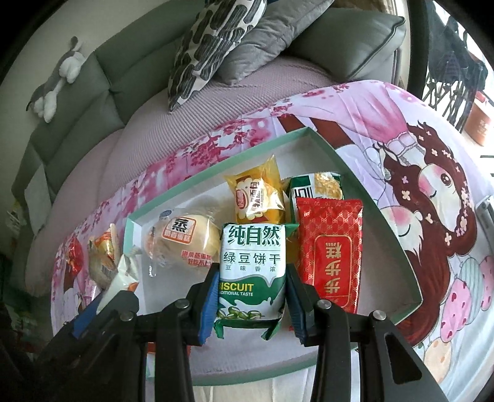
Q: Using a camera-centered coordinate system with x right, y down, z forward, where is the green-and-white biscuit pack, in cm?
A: [0.1, 3.2, 11.0]
